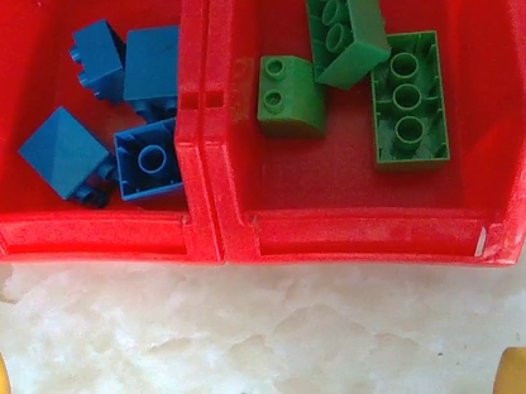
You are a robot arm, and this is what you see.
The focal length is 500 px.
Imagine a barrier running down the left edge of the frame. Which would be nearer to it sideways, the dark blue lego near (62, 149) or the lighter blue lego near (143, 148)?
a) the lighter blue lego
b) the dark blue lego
b) the dark blue lego
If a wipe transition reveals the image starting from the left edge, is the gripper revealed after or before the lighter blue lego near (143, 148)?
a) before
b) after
b) after
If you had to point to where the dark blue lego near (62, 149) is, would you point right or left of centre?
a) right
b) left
b) left
